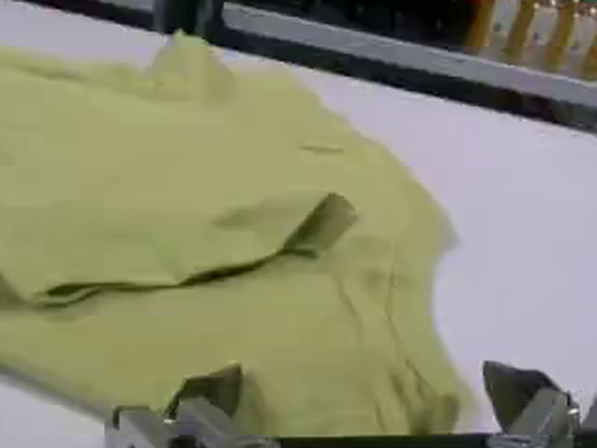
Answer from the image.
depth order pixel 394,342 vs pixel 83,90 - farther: Pixel 83,90.
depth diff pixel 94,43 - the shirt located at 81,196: 227 millimeters.
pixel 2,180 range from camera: 327 millimeters.
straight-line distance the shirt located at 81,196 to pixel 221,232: 76 millimeters.
